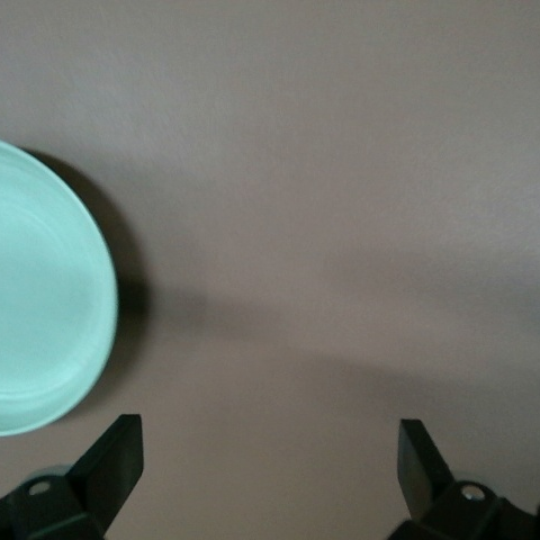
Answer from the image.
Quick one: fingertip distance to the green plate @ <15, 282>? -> 9.2in
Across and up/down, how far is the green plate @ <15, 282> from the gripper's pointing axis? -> 7.3in left and 1.8in up
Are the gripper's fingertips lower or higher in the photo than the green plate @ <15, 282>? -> lower
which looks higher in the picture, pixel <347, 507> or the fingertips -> the fingertips
